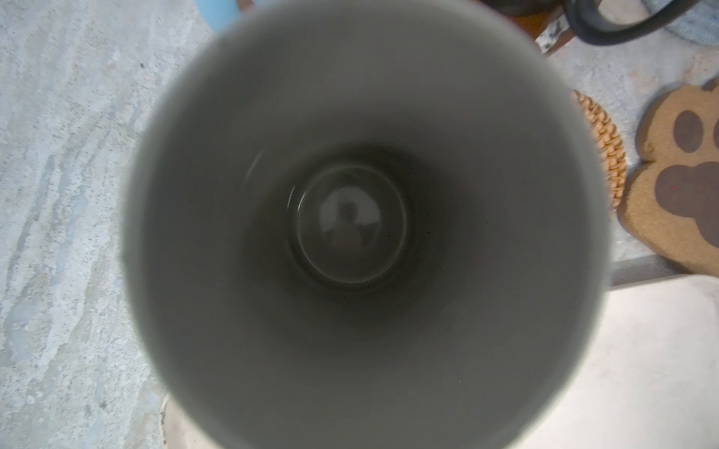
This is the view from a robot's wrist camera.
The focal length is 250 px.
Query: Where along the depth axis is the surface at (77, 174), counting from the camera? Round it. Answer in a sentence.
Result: In this image, the depth of the surface at (77, 174) is roughly 0.17m.
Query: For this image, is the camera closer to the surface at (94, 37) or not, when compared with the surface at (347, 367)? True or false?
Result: False.
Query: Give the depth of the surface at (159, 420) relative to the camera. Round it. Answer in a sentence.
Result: In this image, the depth of the surface at (159, 420) is roughly 0.18m.
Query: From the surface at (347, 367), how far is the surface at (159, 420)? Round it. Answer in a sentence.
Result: A string stretched from the surface at (347, 367) to the surface at (159, 420) would measure 0.19m.
